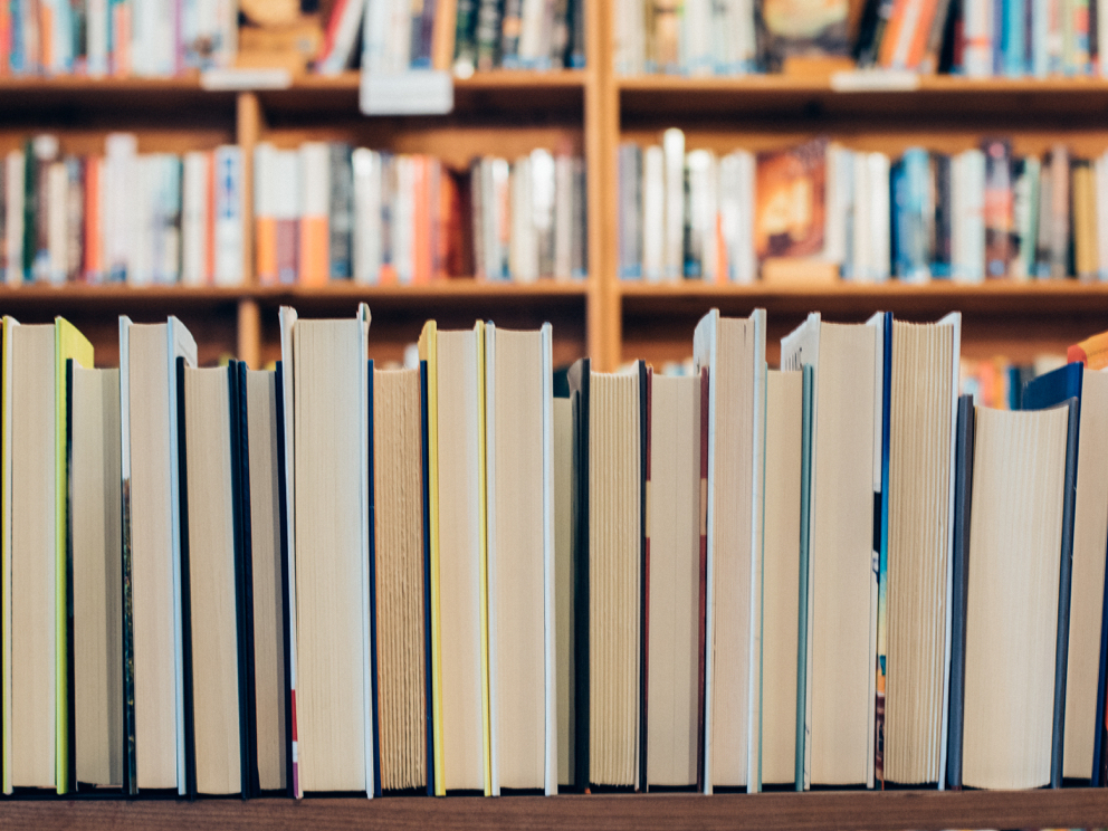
Distance of the orange book near (315,213) from the lens, in centimeters? About 173.9 centimetres.
Give me a length estimate for the yellow book near (484,542). Use centimeters. About 23.6 centimetres.
Estimate the distance between the camera and the yellow book near (484,542). Use centimeters. About 61.7 centimetres.
Find the depth of the black book cover near (187,573). Use centimeters. About 60.7 centimetres.
What's the range from the camera to the thick book near (327,552), in centimeters? About 61.3 centimetres.
how long the thick book near (327,552) in real life
Use centimeters. About 23.3 centimetres.
